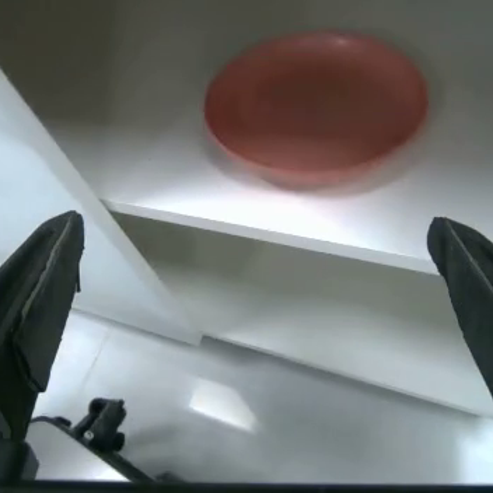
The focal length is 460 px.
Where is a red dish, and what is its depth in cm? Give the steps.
Position in the image: (315, 101)
Opposite edges: (207, 121), (426, 96)
Span in pixels = sqrt((426 - 207)^2 + (121 - 96)^2) = 220 px
Real span ≈ 17.4 cm
Distance = focal length * real span / span in pixels = 460 * 17.4 / 220 = 36.4 cm
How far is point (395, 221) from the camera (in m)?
0.325
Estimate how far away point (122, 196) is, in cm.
40.0
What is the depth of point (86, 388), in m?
0.759
